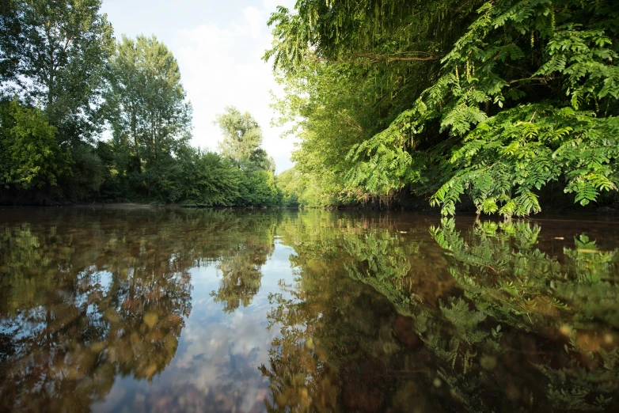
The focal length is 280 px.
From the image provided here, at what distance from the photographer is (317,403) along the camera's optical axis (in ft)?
3.42

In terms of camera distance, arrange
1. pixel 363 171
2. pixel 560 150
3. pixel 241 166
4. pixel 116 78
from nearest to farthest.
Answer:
pixel 560 150, pixel 363 171, pixel 116 78, pixel 241 166

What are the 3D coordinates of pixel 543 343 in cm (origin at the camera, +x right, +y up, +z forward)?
(111, -65, 131)

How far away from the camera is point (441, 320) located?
1595 millimetres

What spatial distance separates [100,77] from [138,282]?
2553 centimetres

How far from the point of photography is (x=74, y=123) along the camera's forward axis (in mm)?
20281

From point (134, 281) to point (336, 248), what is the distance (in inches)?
98.1

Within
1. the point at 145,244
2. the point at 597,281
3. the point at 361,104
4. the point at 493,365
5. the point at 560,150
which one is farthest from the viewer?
the point at 361,104

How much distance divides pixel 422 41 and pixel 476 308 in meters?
5.94

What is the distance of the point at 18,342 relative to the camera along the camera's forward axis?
133 cm

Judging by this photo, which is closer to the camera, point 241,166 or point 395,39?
point 395,39

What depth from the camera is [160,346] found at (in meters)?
1.37

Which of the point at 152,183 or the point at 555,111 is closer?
the point at 555,111

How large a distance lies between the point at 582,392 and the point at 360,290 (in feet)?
4.23

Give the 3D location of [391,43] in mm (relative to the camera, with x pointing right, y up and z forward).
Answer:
(1587, 3166, 5336)

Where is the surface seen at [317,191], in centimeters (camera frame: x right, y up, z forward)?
(64, 131, 2341)

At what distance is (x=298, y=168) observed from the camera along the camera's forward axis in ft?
61.2

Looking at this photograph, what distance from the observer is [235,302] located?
6.60 ft

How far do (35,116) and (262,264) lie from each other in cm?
2129

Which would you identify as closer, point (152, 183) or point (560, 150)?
point (560, 150)

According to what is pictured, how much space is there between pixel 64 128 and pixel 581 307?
26.6 metres

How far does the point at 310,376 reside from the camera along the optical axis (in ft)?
3.96

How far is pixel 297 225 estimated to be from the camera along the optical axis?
28.5 feet
